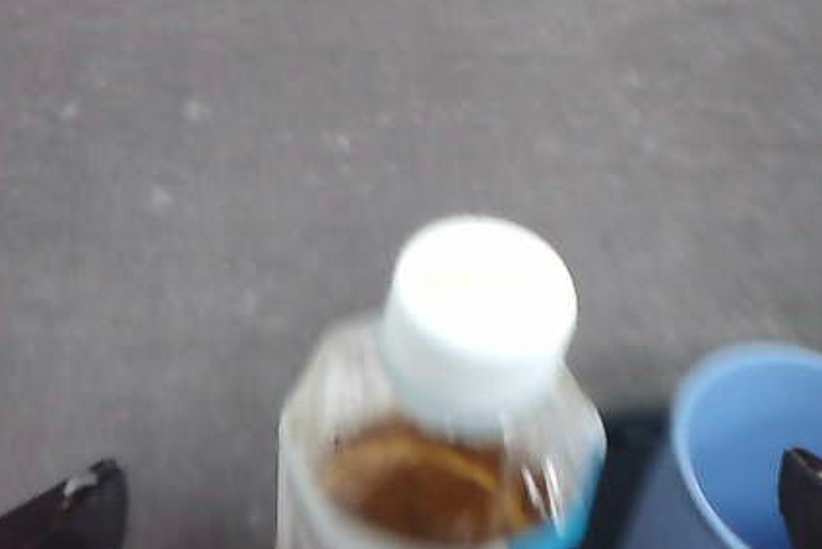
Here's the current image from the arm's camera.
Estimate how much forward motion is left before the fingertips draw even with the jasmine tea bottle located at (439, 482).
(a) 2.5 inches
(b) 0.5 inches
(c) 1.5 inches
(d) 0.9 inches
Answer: d
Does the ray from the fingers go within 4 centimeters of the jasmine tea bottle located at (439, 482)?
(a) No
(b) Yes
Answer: b
